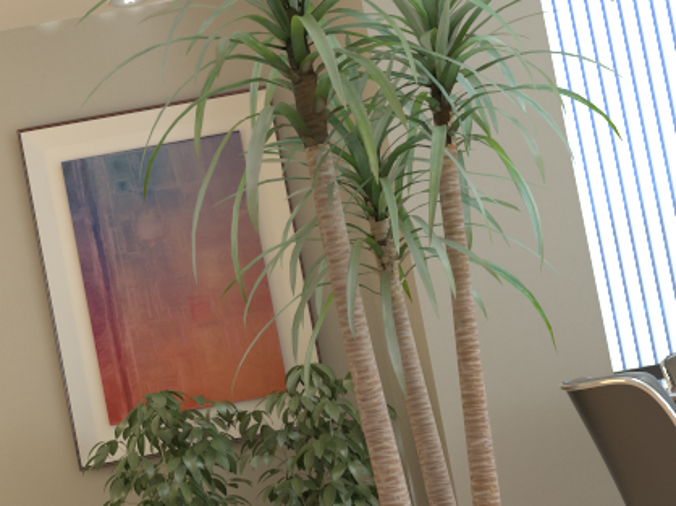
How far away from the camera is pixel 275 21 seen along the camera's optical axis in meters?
2.58

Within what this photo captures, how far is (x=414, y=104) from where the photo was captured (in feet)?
9.06

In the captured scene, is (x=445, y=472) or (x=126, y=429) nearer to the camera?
(x=445, y=472)

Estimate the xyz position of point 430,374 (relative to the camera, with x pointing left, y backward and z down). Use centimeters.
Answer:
(-41, -643, 54)

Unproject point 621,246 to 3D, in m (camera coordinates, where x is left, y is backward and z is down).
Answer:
(-1.40, -7.39, -0.02)

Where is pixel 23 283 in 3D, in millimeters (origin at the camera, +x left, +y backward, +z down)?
(1575, -7052, 148)

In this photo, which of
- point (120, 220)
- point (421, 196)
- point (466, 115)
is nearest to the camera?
point (466, 115)

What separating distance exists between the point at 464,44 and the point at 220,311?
4765mm

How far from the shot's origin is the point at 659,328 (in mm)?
7384

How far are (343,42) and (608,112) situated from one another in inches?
56.9

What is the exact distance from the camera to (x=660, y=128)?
24.8 ft

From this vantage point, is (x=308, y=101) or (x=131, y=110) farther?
(x=131, y=110)

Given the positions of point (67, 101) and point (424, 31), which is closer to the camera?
point (424, 31)

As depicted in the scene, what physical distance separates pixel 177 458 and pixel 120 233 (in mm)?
1495

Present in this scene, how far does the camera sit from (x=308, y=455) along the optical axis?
6225 millimetres

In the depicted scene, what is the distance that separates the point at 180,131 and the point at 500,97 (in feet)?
5.41

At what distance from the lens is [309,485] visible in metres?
6.23

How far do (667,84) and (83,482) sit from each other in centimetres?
356

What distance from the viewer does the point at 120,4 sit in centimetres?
709

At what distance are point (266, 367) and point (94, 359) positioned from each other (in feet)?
2.83

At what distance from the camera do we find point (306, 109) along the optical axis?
2.55 m

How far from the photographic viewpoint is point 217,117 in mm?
7290

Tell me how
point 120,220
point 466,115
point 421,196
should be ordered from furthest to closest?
point 120,220
point 421,196
point 466,115
